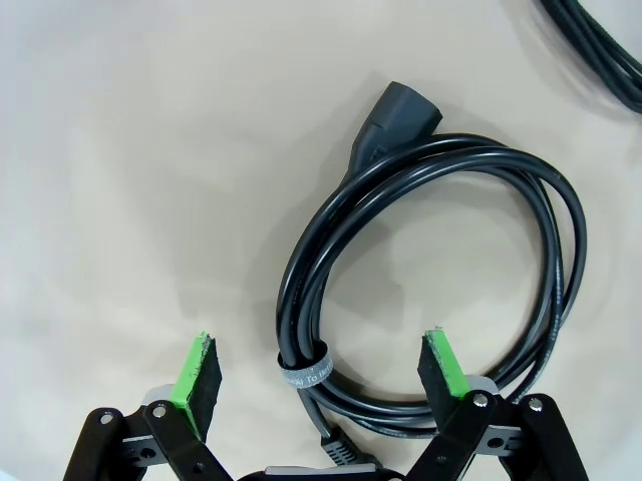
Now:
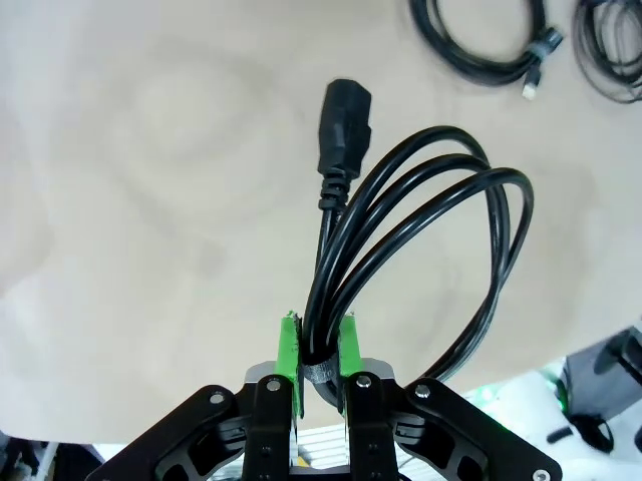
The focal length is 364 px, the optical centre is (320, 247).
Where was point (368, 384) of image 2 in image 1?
on the gripper
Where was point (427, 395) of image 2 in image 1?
on the gripper
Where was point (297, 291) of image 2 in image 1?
[162, 379]
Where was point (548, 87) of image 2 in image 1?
out of view
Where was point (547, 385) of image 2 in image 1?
out of view
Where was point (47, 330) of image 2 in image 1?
out of view
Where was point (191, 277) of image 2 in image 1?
[10, 291]
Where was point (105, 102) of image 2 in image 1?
out of view
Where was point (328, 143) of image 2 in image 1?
moved
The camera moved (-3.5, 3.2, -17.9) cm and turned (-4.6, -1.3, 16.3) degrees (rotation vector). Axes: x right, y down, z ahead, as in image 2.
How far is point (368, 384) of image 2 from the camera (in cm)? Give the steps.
Same point in image 1: it moves with the camera, so can't triangulate
Estimated depth ~ 10.4 cm
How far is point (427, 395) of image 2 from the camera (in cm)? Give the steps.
Same point in image 1: it moves with the camera, so can't triangulate
Estimated depth ~ 9.9 cm
